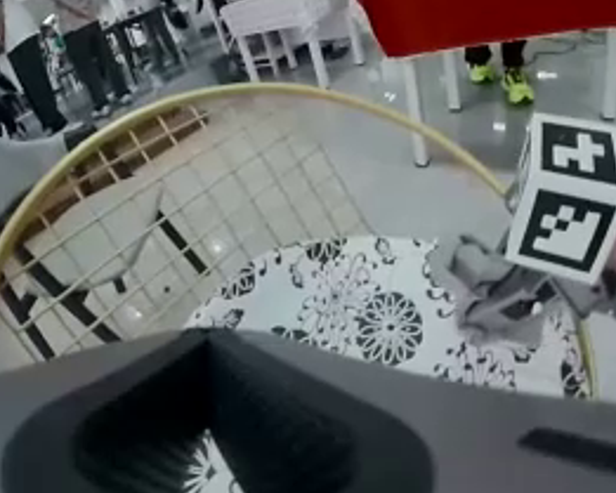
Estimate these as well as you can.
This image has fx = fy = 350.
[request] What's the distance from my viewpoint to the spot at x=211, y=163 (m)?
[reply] 1.88 metres
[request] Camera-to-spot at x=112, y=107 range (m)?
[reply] 2.38 metres
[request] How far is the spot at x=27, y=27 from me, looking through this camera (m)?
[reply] 1.66 metres
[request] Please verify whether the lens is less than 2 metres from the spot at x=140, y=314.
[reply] yes
